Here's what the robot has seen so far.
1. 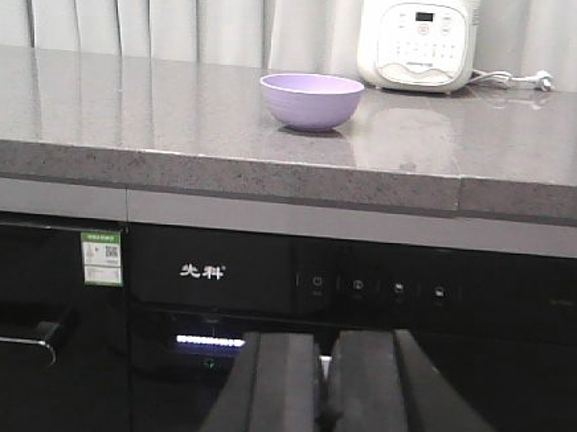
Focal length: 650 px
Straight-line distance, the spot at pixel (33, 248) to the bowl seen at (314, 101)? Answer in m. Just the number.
0.363
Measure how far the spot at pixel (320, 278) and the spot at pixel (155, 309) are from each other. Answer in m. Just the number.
0.200
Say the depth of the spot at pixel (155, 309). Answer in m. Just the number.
0.787
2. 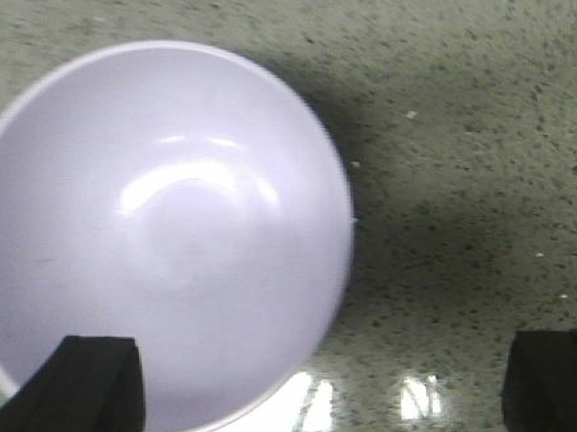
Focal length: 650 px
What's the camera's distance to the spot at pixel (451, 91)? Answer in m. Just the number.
0.271
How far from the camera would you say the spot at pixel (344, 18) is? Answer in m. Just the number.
0.278
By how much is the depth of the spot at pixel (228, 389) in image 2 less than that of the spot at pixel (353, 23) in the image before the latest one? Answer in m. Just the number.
1.013
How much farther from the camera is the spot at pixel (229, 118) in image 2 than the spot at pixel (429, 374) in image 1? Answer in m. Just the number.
0.150
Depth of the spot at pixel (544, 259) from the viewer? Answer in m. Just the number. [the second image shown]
0.261
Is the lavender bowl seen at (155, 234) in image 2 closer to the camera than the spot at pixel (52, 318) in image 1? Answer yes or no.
Yes
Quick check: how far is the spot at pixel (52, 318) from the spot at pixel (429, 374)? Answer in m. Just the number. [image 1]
0.767
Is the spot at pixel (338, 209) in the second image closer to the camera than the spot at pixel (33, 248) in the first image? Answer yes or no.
Yes
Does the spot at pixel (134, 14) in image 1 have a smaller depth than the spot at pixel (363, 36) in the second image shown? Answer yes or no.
No
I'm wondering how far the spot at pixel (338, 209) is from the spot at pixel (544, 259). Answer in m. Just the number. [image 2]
0.101
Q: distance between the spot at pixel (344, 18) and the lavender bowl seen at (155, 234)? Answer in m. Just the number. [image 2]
0.121
